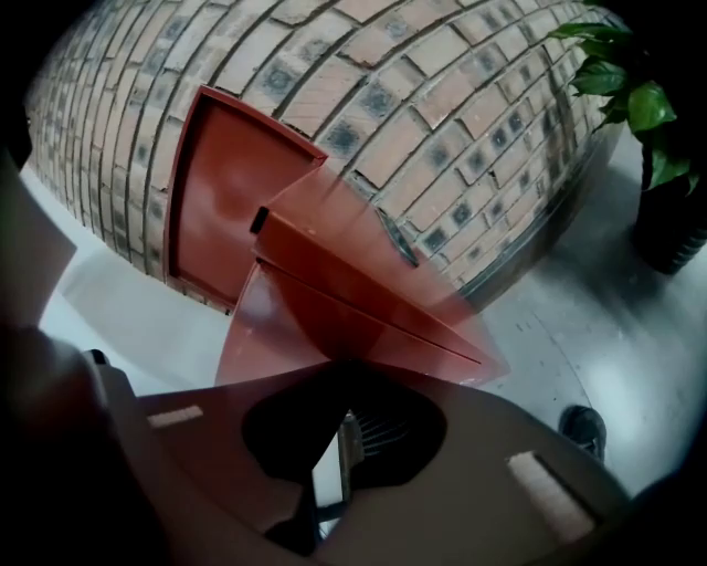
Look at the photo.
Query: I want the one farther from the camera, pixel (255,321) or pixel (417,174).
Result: Pixel (417,174).
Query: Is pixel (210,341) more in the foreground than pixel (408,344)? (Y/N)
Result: N.
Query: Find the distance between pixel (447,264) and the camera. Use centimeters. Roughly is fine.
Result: 35 centimetres.
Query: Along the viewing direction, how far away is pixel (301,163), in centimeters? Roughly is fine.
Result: 18 centimetres.
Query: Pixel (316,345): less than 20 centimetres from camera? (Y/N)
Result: Y.
